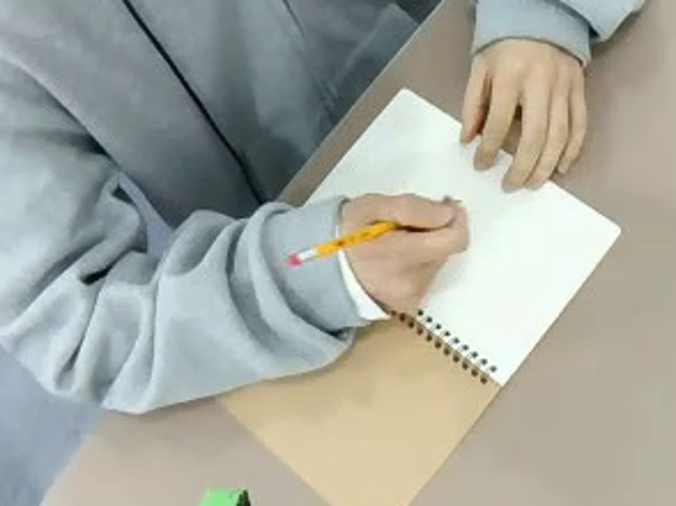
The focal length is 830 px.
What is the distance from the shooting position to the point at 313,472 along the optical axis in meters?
0.58

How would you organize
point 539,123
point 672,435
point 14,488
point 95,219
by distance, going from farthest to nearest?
point 14,488, point 95,219, point 539,123, point 672,435

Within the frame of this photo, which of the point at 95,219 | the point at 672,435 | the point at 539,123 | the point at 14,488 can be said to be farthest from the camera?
the point at 14,488

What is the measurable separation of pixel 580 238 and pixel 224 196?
0.32m

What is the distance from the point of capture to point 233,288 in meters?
0.57

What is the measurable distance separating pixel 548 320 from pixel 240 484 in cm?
25.5

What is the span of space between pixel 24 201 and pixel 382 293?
26.9 centimetres

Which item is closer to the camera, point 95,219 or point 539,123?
point 539,123

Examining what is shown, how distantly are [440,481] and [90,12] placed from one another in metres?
0.41

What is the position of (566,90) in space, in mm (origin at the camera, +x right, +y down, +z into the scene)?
(162, -116, 567)

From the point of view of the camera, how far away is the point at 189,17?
59.2cm

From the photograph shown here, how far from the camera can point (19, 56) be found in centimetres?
53.8

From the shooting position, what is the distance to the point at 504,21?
1.876 ft

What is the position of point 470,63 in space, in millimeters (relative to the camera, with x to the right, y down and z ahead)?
(103, -150, 638)

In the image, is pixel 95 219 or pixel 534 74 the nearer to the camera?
pixel 534 74

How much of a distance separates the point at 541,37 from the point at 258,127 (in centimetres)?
25.9

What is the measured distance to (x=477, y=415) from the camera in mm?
560

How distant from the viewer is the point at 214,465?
611mm

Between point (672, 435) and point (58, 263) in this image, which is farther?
point (58, 263)

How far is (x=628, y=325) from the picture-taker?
0.54 m

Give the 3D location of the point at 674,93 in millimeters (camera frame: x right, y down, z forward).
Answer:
(251, -120, 578)

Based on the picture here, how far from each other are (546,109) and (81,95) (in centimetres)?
33.5

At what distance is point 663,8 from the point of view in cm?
60.0
